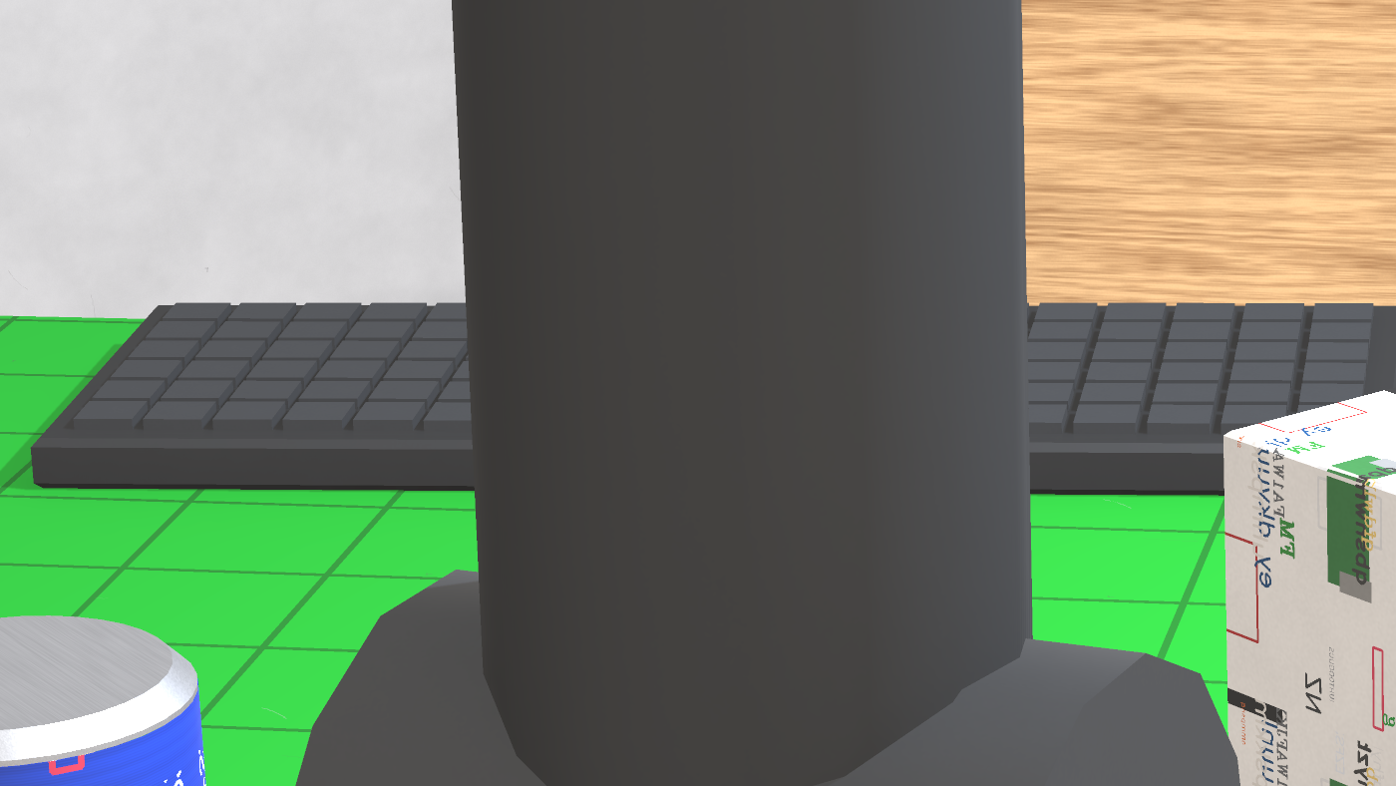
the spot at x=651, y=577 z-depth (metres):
0.6
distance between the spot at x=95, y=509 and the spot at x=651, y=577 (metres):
0.8
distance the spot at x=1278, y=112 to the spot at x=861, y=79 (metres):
1.6
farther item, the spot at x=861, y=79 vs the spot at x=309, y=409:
spot at x=309, y=409
